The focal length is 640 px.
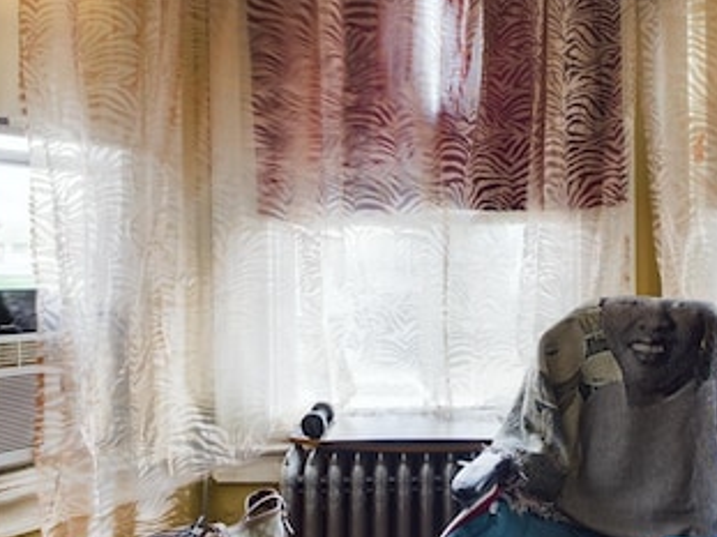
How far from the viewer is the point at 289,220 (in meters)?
2.08

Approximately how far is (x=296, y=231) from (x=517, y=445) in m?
0.97

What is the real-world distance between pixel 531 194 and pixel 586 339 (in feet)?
1.89

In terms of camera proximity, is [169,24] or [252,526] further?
[169,24]

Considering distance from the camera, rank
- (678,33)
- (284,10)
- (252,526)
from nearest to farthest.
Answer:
(252,526)
(678,33)
(284,10)

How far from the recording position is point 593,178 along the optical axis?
193 centimetres

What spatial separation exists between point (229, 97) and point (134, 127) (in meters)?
0.32

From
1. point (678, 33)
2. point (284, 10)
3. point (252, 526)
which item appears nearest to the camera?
point (252, 526)

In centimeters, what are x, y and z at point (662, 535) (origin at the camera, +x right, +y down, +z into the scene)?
(68, 60, 136)

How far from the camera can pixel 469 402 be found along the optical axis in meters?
2.03

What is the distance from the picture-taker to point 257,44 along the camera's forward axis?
6.89 ft

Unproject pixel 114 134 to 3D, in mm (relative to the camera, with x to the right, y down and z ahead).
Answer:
(-654, -371, 1882)

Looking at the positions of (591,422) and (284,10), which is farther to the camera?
(284,10)

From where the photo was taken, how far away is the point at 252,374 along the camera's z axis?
6.91ft

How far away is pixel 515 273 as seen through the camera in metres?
2.00

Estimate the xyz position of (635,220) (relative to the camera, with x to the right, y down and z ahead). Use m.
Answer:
(0.89, -0.16, 1.95)

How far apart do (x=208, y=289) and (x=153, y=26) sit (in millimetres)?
807

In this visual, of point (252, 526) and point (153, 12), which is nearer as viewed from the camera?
point (252, 526)

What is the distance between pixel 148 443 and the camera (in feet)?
6.48

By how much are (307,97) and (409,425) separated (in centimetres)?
107

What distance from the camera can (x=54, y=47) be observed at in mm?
1744

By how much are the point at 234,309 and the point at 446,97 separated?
954 mm

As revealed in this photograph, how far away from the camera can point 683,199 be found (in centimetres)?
176
